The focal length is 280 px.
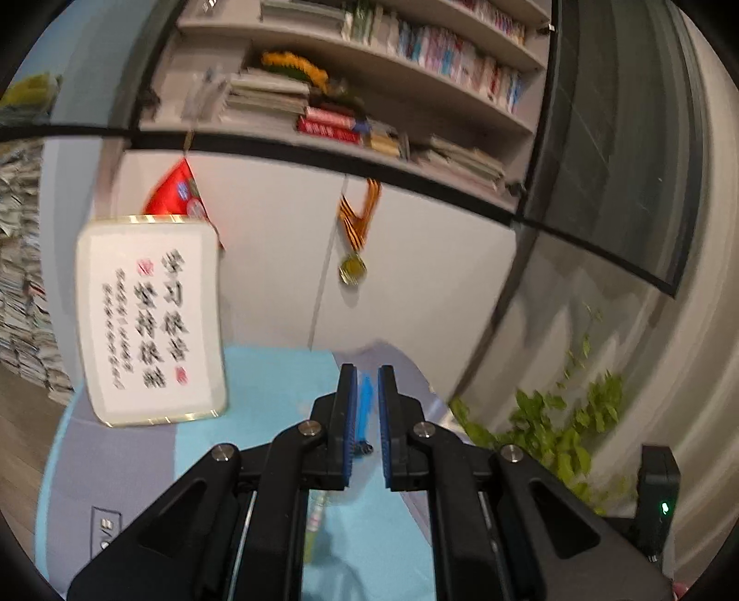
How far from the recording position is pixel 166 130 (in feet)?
1.294

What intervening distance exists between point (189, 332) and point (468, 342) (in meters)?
0.803

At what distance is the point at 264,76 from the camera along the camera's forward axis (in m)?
0.462

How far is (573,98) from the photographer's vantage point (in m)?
0.560

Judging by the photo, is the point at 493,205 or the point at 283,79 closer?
the point at 283,79

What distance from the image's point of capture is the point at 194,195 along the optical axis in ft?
1.366

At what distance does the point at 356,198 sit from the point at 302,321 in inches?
12.38

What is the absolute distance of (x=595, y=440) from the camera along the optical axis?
467 millimetres

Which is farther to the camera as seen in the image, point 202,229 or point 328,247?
point 328,247

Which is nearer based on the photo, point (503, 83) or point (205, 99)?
point (205, 99)

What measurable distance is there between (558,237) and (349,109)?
0.649 meters

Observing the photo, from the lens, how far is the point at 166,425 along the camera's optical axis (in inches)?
10.02

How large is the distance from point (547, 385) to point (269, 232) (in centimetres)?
84.2

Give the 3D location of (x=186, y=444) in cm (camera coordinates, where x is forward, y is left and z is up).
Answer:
(24.7, 21.4, -16.5)

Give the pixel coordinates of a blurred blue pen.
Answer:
[366, 407]

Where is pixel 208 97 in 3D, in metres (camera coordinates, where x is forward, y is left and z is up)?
(0.417, 0.352, 0.442)

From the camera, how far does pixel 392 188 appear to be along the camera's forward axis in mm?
592

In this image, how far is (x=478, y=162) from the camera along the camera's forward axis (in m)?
0.733
